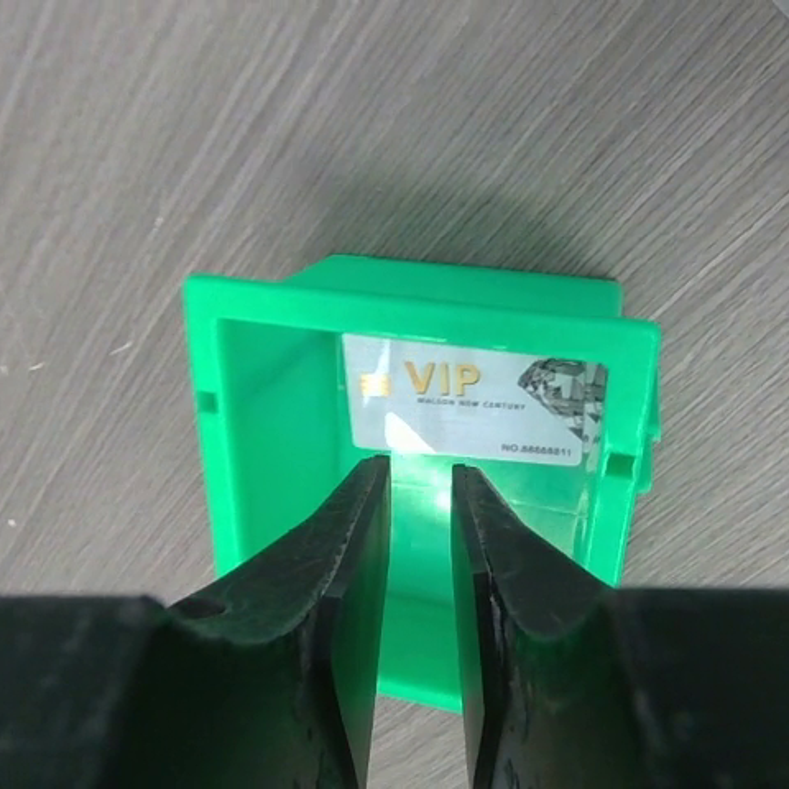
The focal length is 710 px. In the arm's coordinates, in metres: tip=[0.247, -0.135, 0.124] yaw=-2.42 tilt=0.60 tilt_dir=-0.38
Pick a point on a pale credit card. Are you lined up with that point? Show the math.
Pale credit card: at (441, 398)
Going straight down, the gripper lands at: (506, 347)
Error right in the image ~ -0.023 m
Error up in the image ~ -0.021 m
Image right, in the arm's axes = (cos(yaw), sin(yaw)) = (cos(-2.42), sin(-2.42)) = (-0.751, -0.661)
Image up, in the arm's axes = (-sin(yaw), cos(yaw)) = (0.661, -0.751)
Move = error right * image right + error up * image up = -0.023 * (-0.751, -0.661) + (-0.021) * (0.661, -0.751) = (0.003, 0.031) m
Target = tip + move = (0.247, -0.135) + (0.003, 0.031) = (0.250, -0.104) m
Distance to move = sqrt(0.003**2 + 0.031**2) = 0.031 m
Lined up (within 0.02 m)? 0.031 >= 0.02, so no
